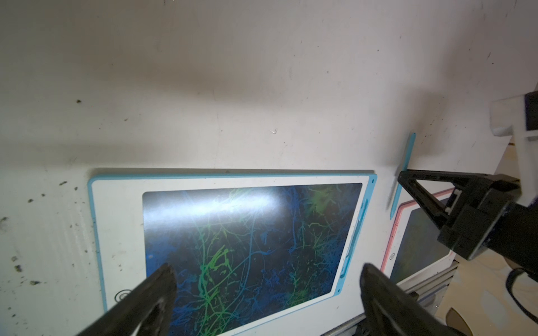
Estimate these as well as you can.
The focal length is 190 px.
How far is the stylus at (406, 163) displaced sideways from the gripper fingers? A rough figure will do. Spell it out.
Right: two hundred two millimetres
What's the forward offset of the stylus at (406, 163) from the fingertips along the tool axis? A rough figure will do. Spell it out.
One hundred eighty-five millimetres
